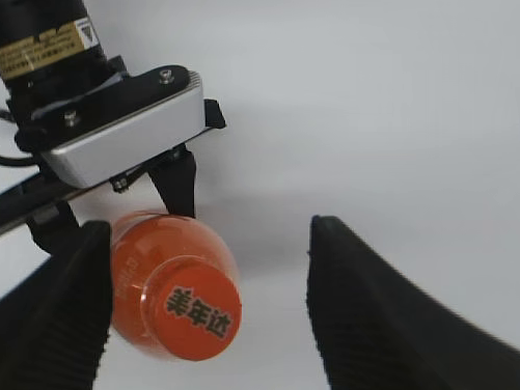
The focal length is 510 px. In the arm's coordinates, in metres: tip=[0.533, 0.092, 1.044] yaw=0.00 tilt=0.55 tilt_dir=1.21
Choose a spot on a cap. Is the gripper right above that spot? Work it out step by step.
Cap: pixel (198, 308)
Where the gripper would land: (164, 230)
Offset right in the image ≈ 0.004 m
Offset up in the image ≈ -0.021 m
Image right, in the arm's axes = (cos(yaw), sin(yaw)) = (cos(0.00), sin(0.00)) = (1.000, 0.000)
Image up, in the arm's axes = (-sin(yaw), cos(yaw)) = (0.000, 1.000)
Move = offset right × image right + offset up × image up = 0.004 × (1.000, 0.000) + (-0.021) × (0.000, 1.000) = (0.004, -0.021) m
New position = tip + move = (0.533, 0.092) + (0.004, -0.021) = (0.537, 0.071) m
Length of the move = √(0.004² + (-0.021)²) = 0.021 m
Lined up (within 0.02 m)? 0.021 ≥ 0.02, so no
